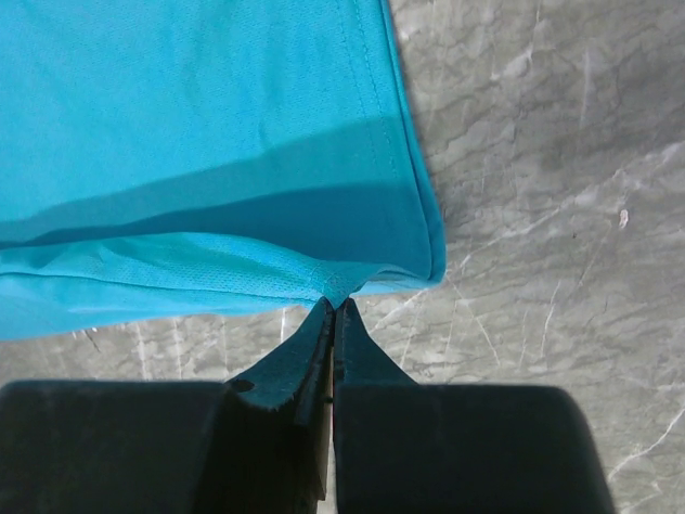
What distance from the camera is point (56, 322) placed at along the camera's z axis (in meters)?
0.30

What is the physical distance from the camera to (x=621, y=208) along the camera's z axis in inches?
7.27

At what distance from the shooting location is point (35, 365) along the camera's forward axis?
33.8 centimetres

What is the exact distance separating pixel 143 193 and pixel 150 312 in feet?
0.27

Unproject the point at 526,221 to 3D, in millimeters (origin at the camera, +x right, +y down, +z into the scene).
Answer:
(86, -16, 197)

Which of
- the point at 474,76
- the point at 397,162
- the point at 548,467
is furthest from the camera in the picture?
the point at 397,162

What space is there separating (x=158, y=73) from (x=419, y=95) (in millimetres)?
122

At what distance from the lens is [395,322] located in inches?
9.51

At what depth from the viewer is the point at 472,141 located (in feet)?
0.61

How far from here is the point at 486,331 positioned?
0.759 feet

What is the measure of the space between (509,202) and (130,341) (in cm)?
26.1

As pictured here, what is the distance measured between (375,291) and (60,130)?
188 mm

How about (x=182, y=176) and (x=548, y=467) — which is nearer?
(x=548, y=467)

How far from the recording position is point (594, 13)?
0.503ft

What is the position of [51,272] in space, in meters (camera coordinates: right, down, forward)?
(-0.179, 0.010, 0.265)

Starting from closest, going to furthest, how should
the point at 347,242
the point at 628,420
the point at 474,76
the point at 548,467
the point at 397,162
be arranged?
1. the point at 548,467
2. the point at 474,76
3. the point at 397,162
4. the point at 347,242
5. the point at 628,420

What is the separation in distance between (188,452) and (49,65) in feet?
0.81

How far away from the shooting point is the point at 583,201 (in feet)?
0.61

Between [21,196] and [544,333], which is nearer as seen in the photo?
[544,333]

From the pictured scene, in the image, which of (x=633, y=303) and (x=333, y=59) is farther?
(x=633, y=303)

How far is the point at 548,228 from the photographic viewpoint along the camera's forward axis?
196 mm

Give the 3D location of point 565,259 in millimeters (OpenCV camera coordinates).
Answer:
(107, 1, 202)
